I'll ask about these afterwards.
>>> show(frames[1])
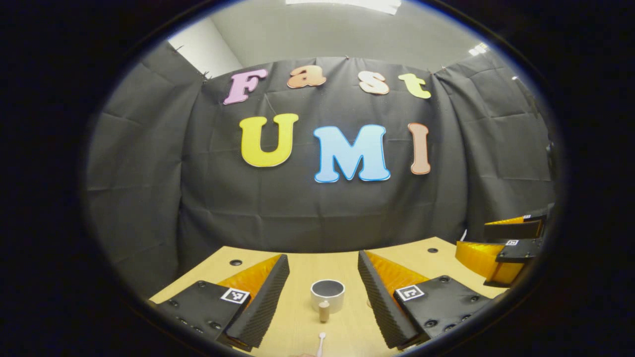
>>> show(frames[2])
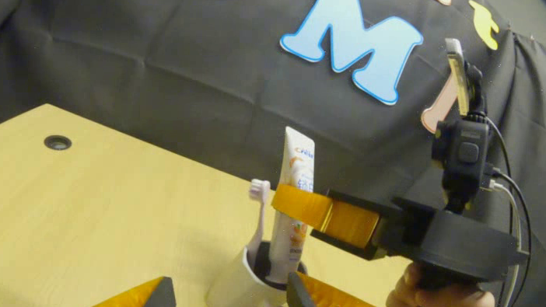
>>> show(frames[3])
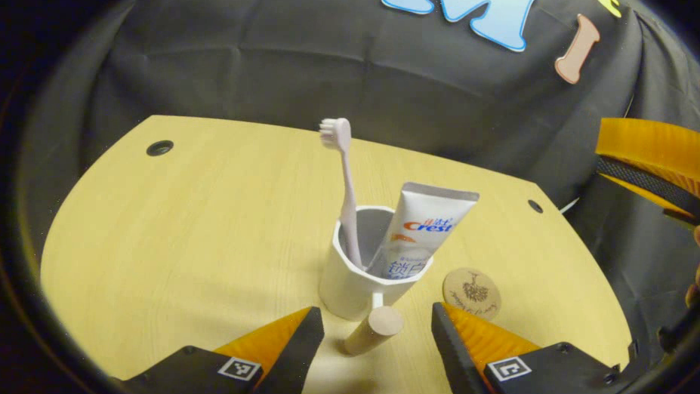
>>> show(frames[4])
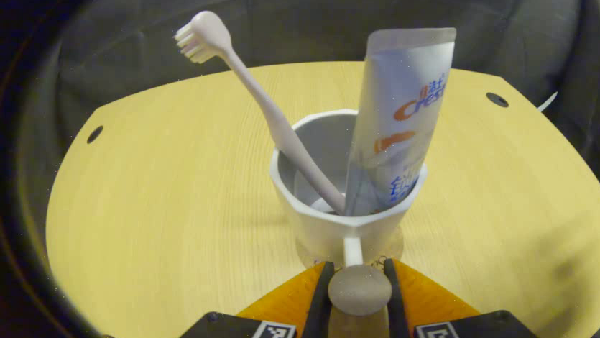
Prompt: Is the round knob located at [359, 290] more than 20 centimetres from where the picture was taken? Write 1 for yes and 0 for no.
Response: 0

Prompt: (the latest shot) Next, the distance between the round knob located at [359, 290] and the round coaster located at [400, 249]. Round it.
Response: Roughly 10 centimetres.

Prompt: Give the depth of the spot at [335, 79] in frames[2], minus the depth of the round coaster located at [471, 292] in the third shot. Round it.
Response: 36 centimetres.

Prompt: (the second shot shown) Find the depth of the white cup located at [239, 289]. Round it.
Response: Roughly 23 centimetres.

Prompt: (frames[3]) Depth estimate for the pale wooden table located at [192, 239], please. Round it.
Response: Roughly 25 centimetres.

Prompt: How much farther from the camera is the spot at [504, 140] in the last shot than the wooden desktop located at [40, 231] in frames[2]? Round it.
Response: 5 centimetres.

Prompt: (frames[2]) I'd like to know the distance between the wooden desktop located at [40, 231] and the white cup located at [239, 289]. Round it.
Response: Roughly 27 centimetres.

